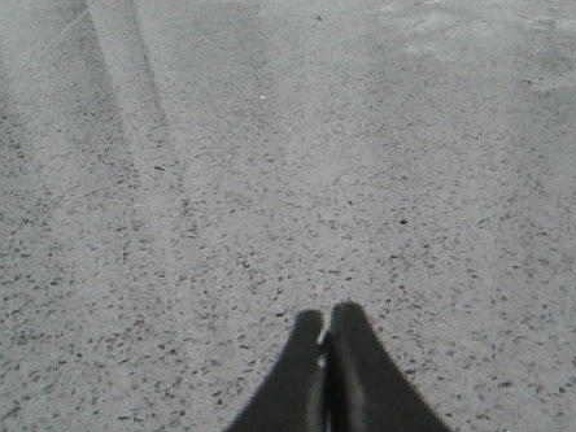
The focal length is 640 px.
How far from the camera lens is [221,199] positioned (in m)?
0.289

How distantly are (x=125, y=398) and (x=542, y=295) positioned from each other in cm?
14.2

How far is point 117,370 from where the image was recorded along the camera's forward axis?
8.16 inches

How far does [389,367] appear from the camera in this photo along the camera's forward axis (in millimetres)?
91

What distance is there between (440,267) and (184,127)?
0.177 m

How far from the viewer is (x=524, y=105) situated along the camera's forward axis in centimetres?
35.4

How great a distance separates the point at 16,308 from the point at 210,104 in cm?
18.3

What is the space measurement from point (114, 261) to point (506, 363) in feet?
0.489

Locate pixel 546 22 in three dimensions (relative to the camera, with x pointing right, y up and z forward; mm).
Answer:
(201, 150, 480)

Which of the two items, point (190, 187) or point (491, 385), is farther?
point (190, 187)

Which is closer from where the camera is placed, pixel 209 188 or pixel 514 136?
pixel 209 188

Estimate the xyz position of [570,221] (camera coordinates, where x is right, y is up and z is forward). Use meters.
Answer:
(0.116, -0.002, 0.257)

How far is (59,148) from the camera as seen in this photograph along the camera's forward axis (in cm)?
34.2

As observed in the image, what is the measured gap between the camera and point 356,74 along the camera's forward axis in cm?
41.0

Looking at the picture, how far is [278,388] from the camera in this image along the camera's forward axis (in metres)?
0.086

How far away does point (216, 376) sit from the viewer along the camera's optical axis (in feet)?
0.663

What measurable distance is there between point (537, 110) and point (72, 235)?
250mm

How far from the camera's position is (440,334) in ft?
0.688

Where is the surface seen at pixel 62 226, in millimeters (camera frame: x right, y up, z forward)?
(-95, -4, 279)

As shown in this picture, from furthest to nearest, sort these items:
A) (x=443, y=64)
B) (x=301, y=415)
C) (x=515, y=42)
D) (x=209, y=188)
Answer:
(x=515, y=42) > (x=443, y=64) > (x=209, y=188) > (x=301, y=415)

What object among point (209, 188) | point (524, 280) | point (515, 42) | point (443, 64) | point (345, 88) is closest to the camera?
point (524, 280)

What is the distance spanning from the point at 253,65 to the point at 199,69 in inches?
1.46

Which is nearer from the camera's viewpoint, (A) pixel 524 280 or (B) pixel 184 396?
(B) pixel 184 396
